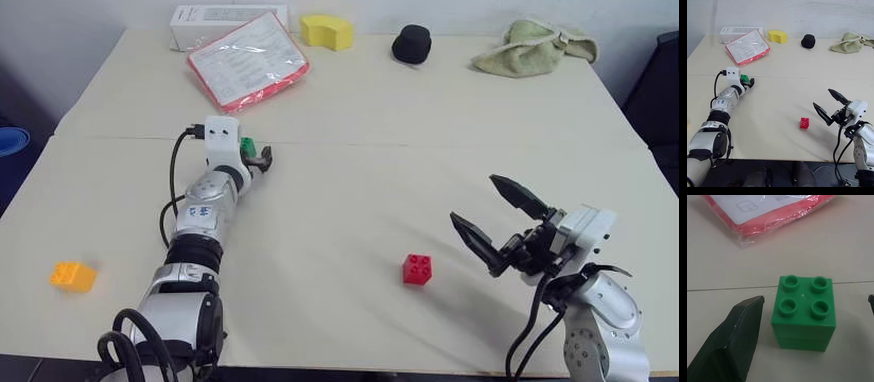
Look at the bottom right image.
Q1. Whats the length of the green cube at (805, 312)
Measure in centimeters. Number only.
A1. 4.6

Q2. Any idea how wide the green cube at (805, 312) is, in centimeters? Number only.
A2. 3.2

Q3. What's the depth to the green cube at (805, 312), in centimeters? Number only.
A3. 7.9

